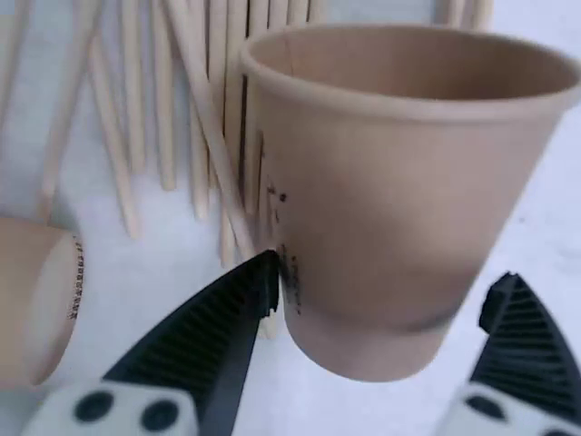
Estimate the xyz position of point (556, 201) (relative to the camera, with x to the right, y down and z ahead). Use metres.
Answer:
(0.105, -0.005, 0.161)

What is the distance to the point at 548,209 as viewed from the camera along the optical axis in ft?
0.53

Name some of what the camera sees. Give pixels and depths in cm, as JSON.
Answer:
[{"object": "upright paper cup", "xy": [399, 192], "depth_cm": 7.8}]

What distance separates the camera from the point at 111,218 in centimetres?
16.8

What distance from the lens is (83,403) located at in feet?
0.24

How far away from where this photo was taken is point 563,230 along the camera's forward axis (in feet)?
0.55

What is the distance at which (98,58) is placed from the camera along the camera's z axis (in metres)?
0.14

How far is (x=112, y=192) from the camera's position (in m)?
0.16

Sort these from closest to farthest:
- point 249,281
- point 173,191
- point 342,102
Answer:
point 342,102
point 249,281
point 173,191

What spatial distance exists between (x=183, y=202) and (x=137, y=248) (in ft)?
0.10

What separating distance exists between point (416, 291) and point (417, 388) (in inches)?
5.12

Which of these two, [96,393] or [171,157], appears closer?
[96,393]

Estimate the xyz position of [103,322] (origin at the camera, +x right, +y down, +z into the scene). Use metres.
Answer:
(-0.084, 0.051, 0.191)

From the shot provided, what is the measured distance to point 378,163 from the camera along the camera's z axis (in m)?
0.08

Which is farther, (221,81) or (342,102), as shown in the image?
(221,81)

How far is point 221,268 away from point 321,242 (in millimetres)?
93

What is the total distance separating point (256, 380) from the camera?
0.667 feet
